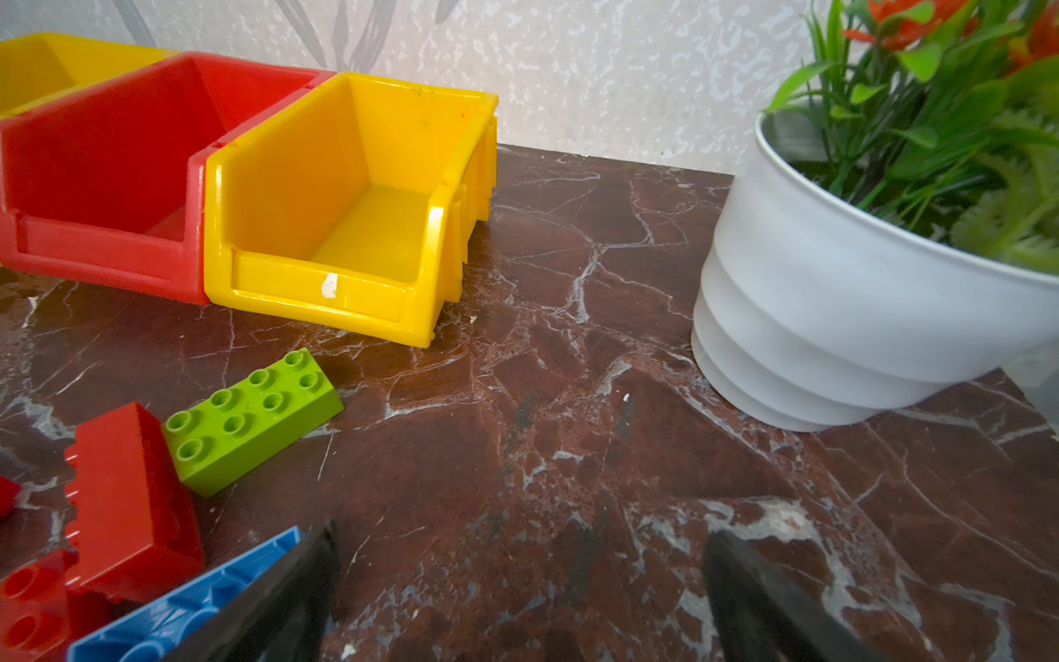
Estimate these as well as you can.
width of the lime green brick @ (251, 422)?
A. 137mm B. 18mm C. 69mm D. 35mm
D
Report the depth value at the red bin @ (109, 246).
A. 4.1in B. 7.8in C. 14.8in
B
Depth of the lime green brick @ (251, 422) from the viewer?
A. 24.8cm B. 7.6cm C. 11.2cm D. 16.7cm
D
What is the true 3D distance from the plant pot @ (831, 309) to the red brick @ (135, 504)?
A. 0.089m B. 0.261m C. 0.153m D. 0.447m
B
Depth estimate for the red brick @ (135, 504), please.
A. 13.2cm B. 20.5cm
A
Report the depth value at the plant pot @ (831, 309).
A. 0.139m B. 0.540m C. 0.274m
A
